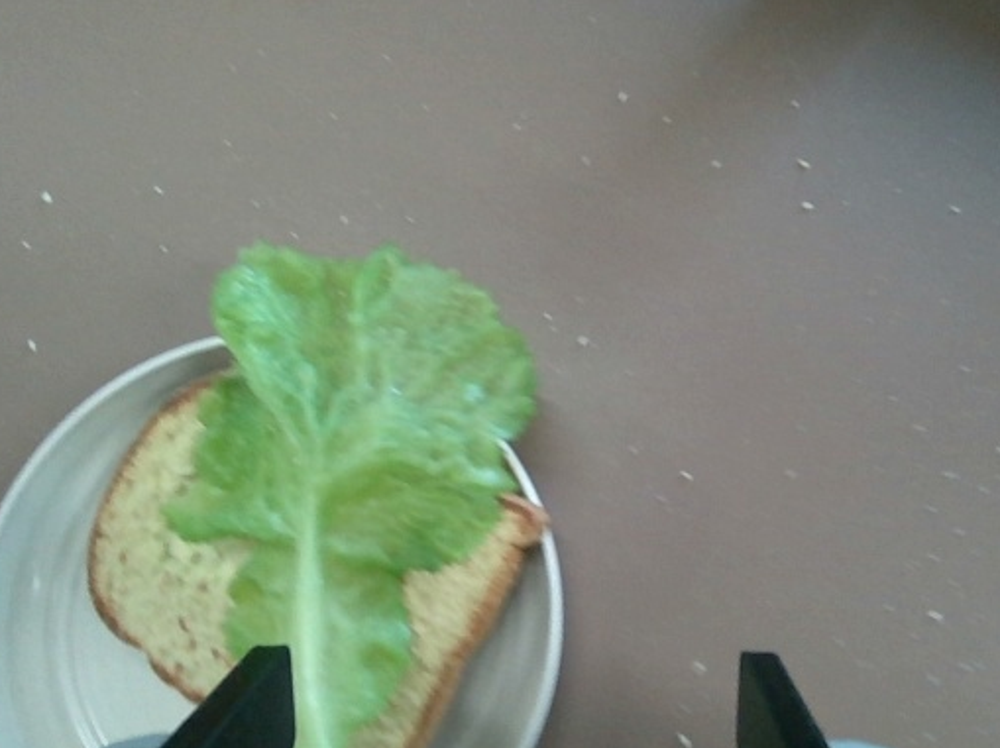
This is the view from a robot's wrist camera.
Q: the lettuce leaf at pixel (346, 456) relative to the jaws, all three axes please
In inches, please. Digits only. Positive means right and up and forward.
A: -2.4, 1.2, 3.3
